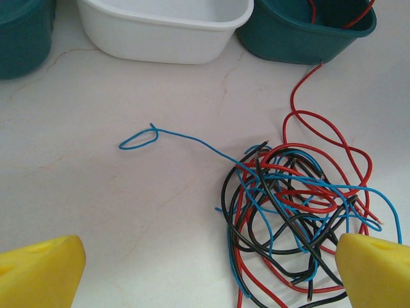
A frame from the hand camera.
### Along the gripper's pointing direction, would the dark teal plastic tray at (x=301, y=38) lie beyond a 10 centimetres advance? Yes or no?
Yes

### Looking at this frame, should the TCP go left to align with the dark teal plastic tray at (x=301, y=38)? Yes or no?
No

